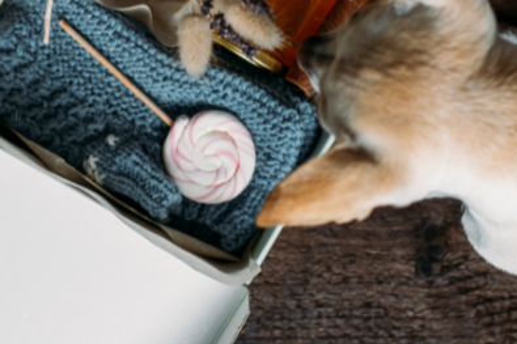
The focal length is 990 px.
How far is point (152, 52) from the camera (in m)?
0.55
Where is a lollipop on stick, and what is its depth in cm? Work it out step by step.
Position in the image: (195, 143)
Edge pixels: (60, 21), (245, 189)
Span in pixels = √((245 − 60)² + (189 − 21)²) = 250 px
Physical span ≈ 13.4 cm
Depth = focal length × physical span ÷ span in pixels = 990 × 13.4 ÷ 250 = 53.1 cm
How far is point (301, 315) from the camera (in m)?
0.61
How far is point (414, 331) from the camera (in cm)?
61.1
